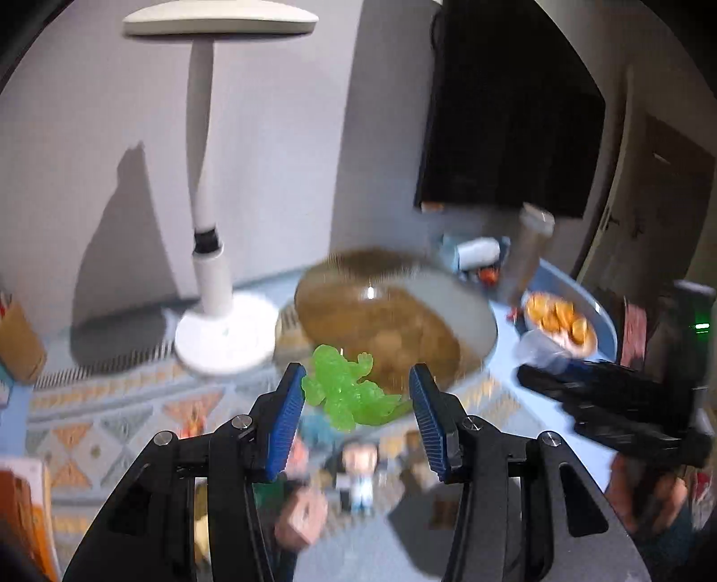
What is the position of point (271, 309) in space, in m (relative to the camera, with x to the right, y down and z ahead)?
(-0.120, 0.015, 0.384)

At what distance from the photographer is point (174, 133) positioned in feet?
0.81

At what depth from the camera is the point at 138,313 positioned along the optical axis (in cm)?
34.4

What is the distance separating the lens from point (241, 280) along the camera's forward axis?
42.9 centimetres

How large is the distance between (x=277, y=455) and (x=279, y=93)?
397mm

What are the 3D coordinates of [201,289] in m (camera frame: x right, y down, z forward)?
(-0.204, -0.013, 0.326)

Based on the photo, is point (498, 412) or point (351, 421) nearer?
point (351, 421)

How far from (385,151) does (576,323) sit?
0.49m

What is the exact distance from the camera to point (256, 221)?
387 millimetres

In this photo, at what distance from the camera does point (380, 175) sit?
441 millimetres

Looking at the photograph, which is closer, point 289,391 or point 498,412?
point 289,391

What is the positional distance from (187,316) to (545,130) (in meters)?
0.77

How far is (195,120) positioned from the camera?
206 millimetres

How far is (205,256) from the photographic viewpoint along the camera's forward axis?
0.30 metres

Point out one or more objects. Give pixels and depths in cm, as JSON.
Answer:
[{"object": "wide brown bowl", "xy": [395, 323], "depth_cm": 41.6}, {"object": "small block figures", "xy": [359, 475], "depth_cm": 21.0}]

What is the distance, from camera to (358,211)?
465 millimetres

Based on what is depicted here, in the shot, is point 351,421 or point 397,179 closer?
point 351,421

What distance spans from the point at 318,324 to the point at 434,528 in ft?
0.93
